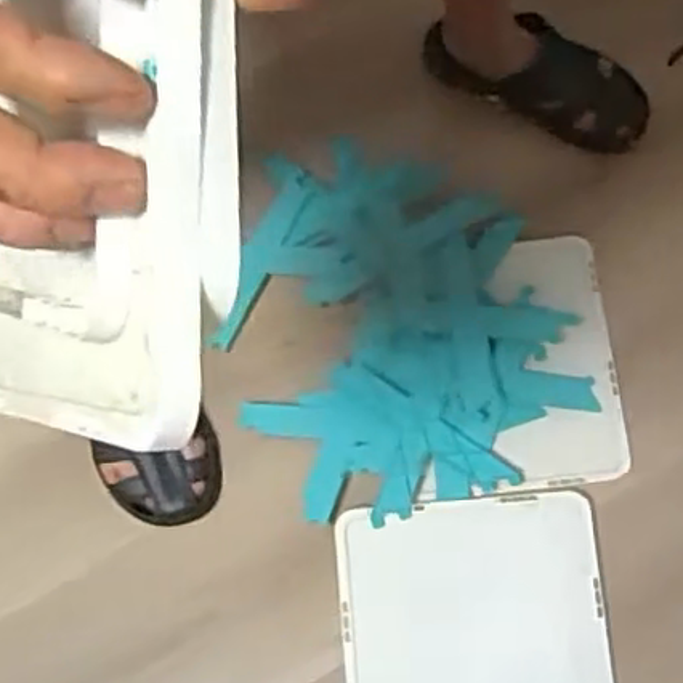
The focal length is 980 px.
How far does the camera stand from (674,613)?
879 millimetres

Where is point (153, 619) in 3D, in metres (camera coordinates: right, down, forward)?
(-0.176, 0.261, 0.920)

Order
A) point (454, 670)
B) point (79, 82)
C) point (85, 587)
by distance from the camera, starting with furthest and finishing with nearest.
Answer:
point (85, 587), point (454, 670), point (79, 82)

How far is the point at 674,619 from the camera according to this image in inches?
34.53

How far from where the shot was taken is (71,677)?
89.4 centimetres

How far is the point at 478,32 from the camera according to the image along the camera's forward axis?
105.8 centimetres

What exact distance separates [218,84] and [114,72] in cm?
2.7

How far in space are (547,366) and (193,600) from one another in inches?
15.99

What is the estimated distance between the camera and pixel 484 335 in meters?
0.950

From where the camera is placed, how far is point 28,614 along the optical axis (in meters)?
0.924

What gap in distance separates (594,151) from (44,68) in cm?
87.8

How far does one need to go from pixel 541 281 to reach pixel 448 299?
9.5cm

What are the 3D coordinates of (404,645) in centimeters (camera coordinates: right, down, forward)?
(5.5, 27.0, 84.9)

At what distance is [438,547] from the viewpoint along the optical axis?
884 mm

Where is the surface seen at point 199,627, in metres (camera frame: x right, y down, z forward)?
(-0.133, 0.269, 0.918)

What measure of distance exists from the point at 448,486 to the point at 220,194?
686mm

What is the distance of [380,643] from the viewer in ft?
2.785

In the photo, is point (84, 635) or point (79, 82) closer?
point (79, 82)

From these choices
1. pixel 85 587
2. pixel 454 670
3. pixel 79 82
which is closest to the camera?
pixel 79 82

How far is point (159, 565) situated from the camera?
3.088 ft

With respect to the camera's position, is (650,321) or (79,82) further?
(650,321)

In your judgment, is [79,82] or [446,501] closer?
[79,82]

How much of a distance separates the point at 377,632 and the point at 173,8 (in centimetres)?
69.4
